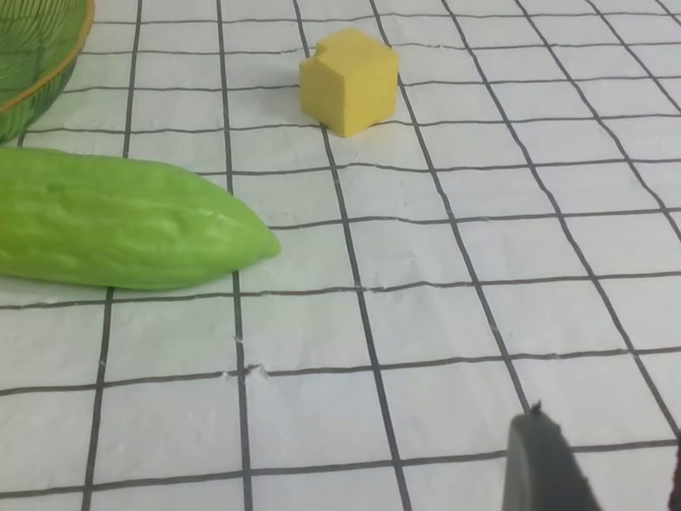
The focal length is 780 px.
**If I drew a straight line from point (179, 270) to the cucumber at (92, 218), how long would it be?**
around 3.6 cm

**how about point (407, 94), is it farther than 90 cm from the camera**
no

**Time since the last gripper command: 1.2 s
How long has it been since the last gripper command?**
It has been 1.2 s since the last gripper command.

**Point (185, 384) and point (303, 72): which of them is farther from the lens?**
point (303, 72)

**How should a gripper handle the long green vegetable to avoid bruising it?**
Grip gently around its middle

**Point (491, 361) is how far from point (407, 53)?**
around 23.6 cm

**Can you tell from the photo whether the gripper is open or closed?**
No, only a little of the gripper shows at the lower right edge, so it isn't clear whether it is open or closed.

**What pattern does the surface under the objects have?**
The surface is white with a grid of dark lines.

